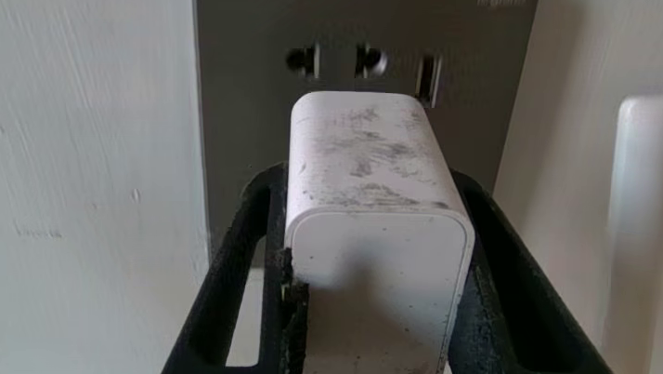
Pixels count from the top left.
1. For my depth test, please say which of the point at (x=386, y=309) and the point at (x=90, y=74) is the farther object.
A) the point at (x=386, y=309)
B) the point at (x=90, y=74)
B
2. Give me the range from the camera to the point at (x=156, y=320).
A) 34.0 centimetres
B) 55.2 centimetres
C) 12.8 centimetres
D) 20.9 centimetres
D
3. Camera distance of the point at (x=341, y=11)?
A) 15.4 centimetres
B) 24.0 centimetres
A
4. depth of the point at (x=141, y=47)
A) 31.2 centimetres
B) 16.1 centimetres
B
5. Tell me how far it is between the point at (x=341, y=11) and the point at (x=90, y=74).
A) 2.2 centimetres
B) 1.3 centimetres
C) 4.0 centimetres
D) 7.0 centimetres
D
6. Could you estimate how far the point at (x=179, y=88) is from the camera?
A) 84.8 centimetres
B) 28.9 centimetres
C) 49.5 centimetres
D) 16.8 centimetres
D
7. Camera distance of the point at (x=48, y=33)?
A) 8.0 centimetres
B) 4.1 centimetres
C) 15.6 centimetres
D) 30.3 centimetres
C
